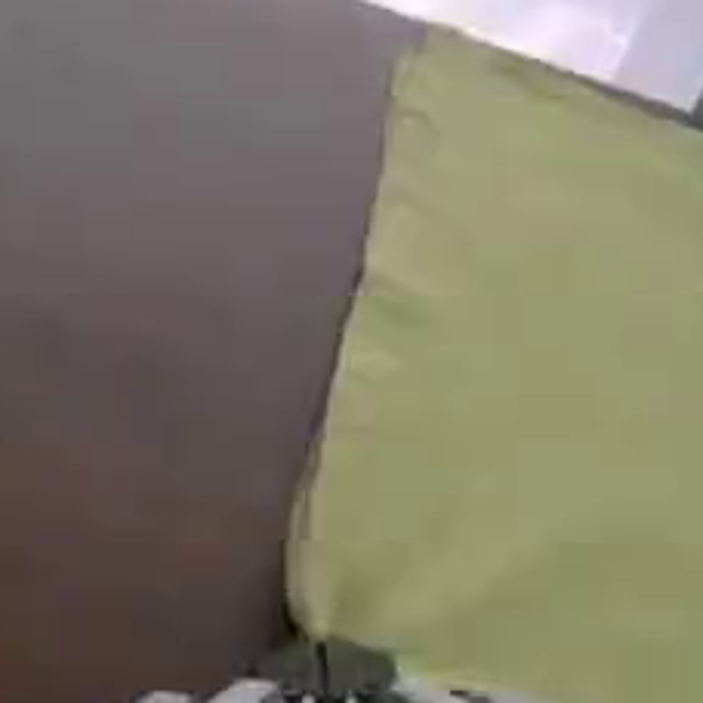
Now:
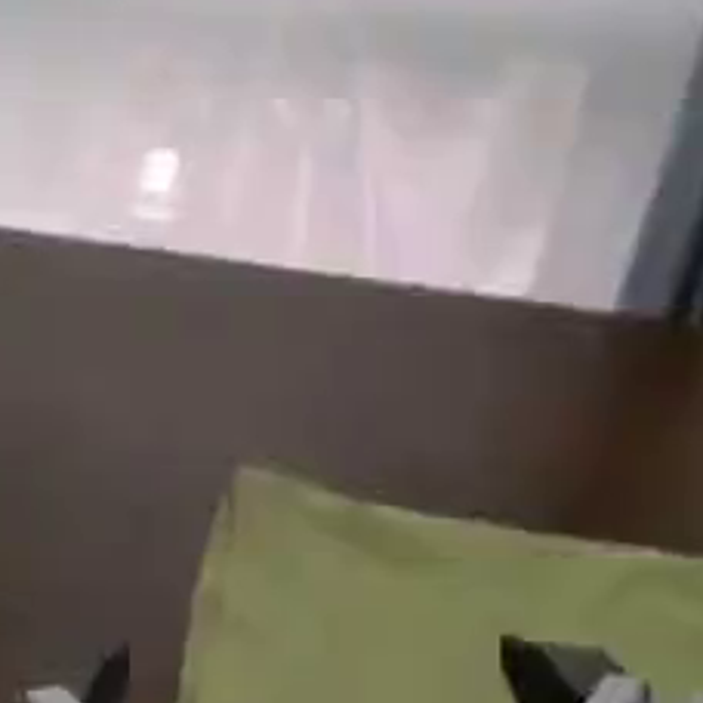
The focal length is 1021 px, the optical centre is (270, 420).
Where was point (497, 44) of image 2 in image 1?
out of view
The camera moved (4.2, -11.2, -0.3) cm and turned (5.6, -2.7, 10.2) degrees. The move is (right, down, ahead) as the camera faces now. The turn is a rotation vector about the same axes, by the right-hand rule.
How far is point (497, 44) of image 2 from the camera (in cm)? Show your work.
Same point in image 1: out of view, so can't triangulate
Depth ≈ 74.8 cm
